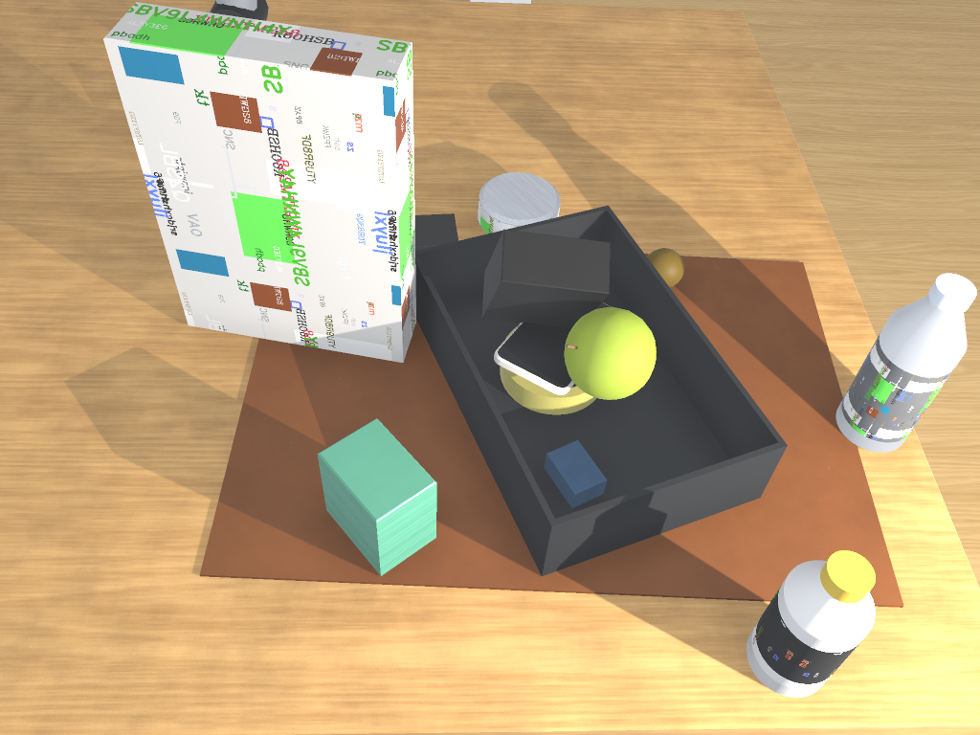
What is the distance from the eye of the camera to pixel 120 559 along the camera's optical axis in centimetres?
68.8

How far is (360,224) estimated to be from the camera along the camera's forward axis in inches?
27.79

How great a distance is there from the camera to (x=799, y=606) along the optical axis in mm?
584

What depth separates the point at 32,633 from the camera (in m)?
0.648

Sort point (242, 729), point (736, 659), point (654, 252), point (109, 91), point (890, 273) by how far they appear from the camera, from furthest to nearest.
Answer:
1. point (890, 273)
2. point (109, 91)
3. point (654, 252)
4. point (736, 659)
5. point (242, 729)

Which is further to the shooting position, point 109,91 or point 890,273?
point 890,273

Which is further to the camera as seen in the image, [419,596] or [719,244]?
[719,244]

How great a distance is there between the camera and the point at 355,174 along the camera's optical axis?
66.9cm

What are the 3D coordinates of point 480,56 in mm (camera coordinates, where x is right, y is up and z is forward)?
(-12, 401, 1170)

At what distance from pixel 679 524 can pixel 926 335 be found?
238 millimetres

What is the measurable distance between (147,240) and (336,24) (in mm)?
458

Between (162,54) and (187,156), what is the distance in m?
0.085

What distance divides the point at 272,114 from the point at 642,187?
19.46 inches

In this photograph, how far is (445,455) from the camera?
0.762 meters

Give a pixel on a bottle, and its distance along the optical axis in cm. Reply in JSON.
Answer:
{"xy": [907, 367], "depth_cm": 70.9}

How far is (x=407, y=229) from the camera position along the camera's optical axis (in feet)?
2.413

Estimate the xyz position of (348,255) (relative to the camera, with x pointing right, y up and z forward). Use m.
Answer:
(-0.114, 0.091, 0.733)

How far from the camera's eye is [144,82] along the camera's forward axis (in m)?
0.642
